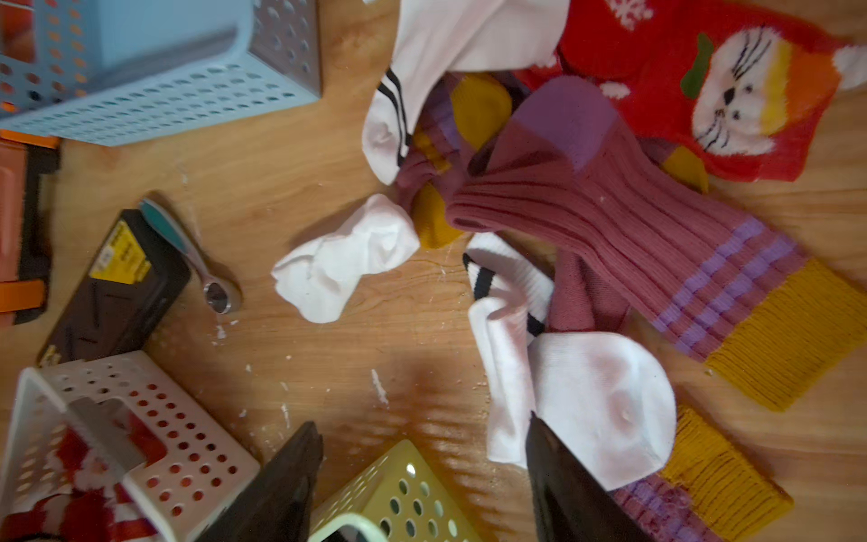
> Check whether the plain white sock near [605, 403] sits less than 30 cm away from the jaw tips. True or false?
True
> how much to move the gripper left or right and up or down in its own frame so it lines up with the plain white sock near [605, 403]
10.1 cm right / 5.4 cm down
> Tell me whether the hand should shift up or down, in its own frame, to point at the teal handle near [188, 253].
Down
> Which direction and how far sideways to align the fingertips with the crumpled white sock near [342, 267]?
6.3 cm left
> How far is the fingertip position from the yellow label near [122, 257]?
36.9 cm
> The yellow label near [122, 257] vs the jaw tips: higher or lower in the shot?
Higher
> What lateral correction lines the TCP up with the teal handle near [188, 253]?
23.4 cm left
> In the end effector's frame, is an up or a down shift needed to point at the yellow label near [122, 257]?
Down
